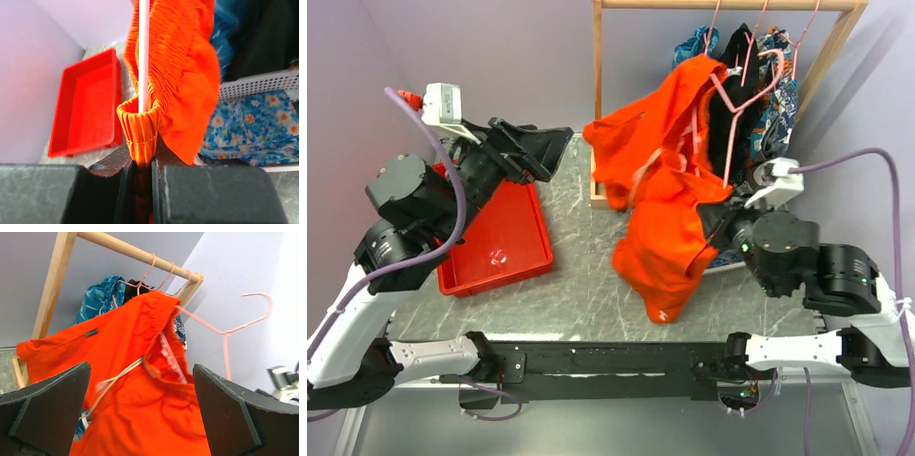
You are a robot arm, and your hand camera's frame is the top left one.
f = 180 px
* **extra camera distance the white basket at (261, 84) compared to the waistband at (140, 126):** 41 centimetres
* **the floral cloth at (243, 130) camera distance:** 48 centimetres
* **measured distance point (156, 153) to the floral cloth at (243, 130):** 45 centimetres
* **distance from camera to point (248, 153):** 44 centimetres
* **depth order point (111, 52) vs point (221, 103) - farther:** Point (111, 52)
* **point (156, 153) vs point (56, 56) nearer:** Point (156, 153)
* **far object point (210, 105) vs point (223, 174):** Point (210, 105)
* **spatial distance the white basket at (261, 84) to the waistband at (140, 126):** 51 centimetres
